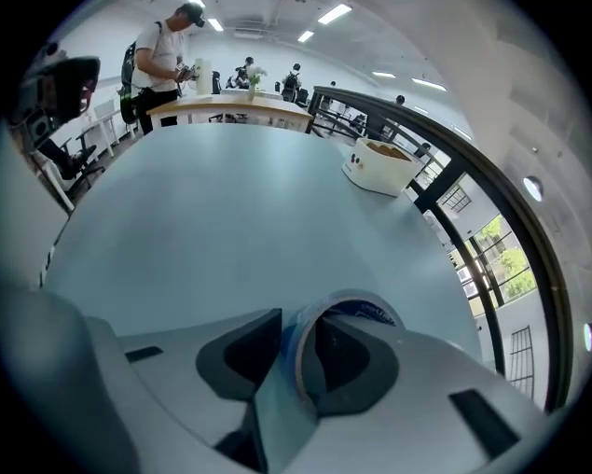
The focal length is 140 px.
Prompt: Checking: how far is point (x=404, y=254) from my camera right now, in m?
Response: Estimated at 0.231 m.

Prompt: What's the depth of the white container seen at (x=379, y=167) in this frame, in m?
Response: I'd say 0.263 m.

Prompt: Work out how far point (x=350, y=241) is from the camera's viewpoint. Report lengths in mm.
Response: It's about 212 mm away.

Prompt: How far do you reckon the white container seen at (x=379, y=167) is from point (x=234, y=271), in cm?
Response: It's about 33.5 cm.

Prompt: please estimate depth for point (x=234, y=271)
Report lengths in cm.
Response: Depth: 14.4 cm.

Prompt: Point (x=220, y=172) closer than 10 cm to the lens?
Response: no

